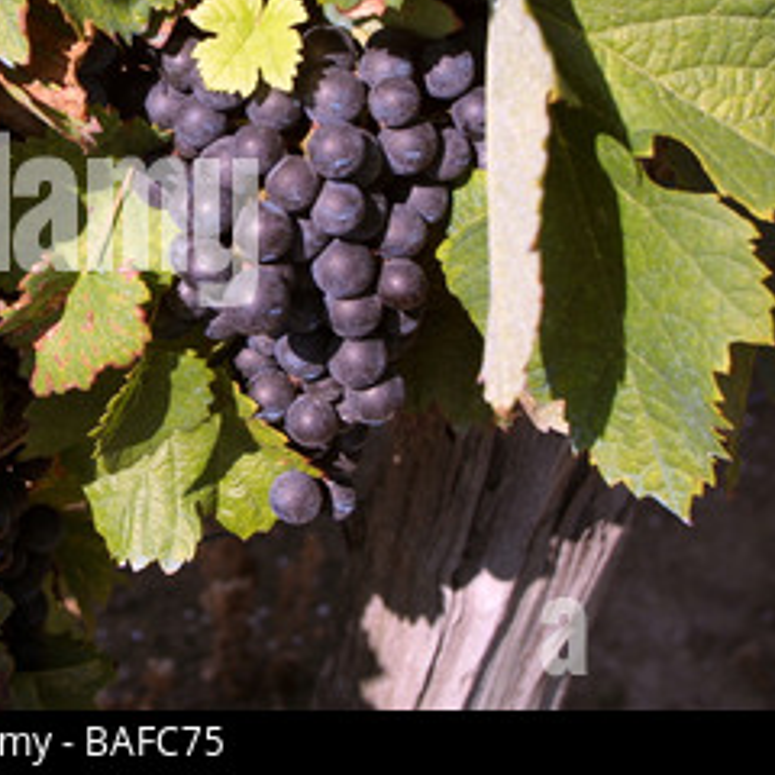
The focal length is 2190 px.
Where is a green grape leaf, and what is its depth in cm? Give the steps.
Position in the image: (631, 314)
Edges: (573, 114), (686, 518)
Span in the image = sqrt((686 - 573)^2 + (518 - 114)^2) = 420 px
Real span: about 10.4 cm
Distance = focal length * real span / span in the image = 2190 * 10.4 / 420 = 54.2 cm
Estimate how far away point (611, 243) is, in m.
0.54
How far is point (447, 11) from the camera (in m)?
0.53
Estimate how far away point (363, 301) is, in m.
0.55
